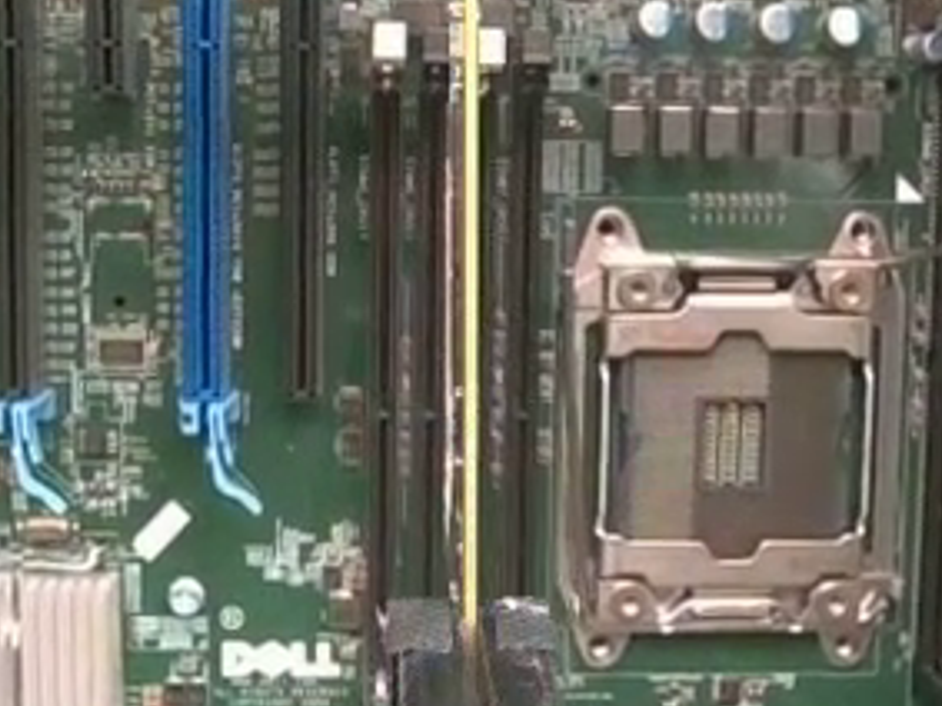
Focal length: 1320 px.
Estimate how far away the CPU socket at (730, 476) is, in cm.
29.7
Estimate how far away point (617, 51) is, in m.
0.288
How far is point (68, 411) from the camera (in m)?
0.291
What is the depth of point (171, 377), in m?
0.291
